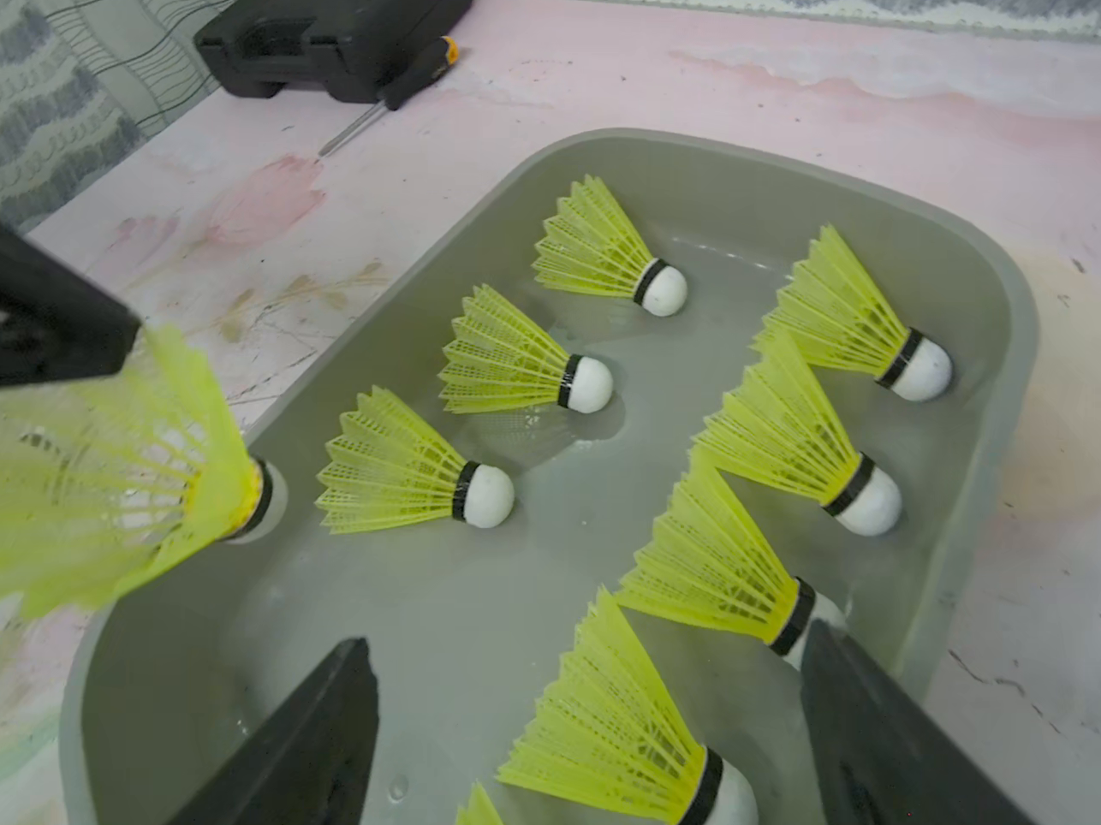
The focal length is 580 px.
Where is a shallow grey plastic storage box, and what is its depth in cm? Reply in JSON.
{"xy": [463, 601], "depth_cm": 25.5}
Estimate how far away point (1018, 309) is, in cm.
20.8
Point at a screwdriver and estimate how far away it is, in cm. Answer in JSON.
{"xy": [440, 56], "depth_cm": 53.4}
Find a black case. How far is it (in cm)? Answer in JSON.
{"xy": [331, 23], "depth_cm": 51.5}
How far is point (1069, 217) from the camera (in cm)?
30.1
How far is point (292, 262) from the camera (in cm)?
43.4
